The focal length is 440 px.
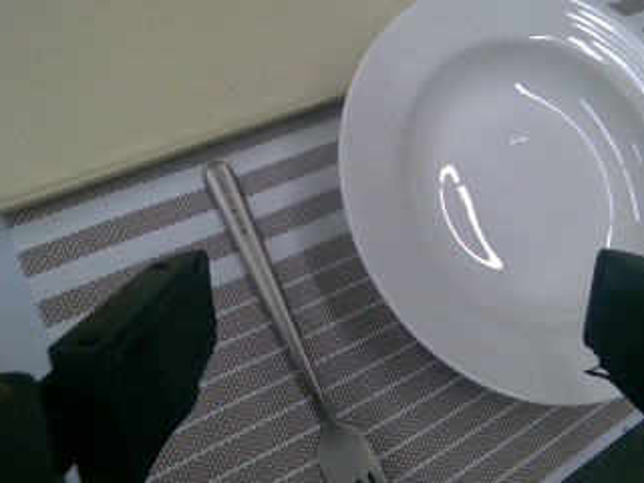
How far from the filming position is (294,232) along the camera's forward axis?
21.1 cm

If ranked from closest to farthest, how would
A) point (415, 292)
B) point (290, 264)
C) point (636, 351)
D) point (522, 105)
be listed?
point (636, 351) → point (415, 292) → point (290, 264) → point (522, 105)

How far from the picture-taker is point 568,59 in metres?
0.221

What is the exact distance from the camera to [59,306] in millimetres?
190

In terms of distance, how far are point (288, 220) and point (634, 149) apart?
18.9 cm

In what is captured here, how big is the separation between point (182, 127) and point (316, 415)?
14.6 cm

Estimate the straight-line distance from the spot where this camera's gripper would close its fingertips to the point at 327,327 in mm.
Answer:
101

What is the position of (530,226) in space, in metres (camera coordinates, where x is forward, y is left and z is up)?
(0.222, -0.110, 0.008)

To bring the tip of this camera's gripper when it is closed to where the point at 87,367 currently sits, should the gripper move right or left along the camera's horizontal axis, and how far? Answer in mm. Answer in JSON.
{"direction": "left", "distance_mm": 50}

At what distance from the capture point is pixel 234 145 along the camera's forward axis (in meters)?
0.214

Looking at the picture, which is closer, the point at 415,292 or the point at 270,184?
the point at 415,292

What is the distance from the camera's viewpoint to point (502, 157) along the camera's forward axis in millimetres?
226

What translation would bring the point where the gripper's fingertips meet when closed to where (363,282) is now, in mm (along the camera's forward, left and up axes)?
(101, -2, -12)

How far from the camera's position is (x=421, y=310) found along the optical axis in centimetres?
18.0

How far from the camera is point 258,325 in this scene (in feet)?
0.659

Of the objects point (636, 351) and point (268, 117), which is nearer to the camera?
point (636, 351)

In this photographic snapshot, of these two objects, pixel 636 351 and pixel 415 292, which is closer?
pixel 636 351

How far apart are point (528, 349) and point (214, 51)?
0.204 metres

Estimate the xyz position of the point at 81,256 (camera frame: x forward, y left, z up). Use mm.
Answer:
(194, 102, -6)

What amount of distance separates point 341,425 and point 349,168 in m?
0.115

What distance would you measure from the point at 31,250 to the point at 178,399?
0.149m

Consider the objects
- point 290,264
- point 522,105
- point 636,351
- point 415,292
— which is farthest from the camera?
point 522,105

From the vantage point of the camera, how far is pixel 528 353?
0.613ft

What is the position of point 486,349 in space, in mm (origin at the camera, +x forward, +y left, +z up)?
(183, -71, -46)

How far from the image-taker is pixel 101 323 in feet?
0.223

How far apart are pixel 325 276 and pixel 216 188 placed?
0.213ft

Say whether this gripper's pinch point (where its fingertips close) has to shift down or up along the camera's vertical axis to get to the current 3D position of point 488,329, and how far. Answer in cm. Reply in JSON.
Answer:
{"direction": "down", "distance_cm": 3.0}
